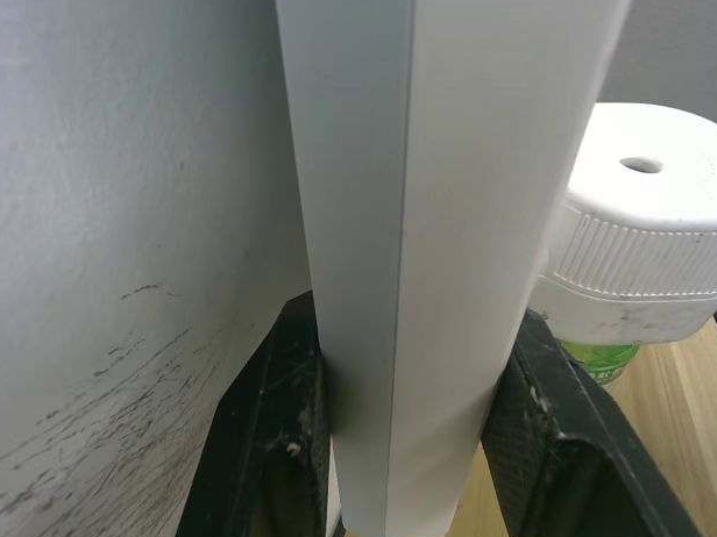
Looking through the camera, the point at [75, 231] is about 6 cm away.
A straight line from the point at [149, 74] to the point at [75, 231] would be 2 cm long.
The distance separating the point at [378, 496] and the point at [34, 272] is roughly 7 cm.
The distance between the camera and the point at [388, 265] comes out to 6 cm.
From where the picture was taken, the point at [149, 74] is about 6 cm away.
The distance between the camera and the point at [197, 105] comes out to 7 cm.
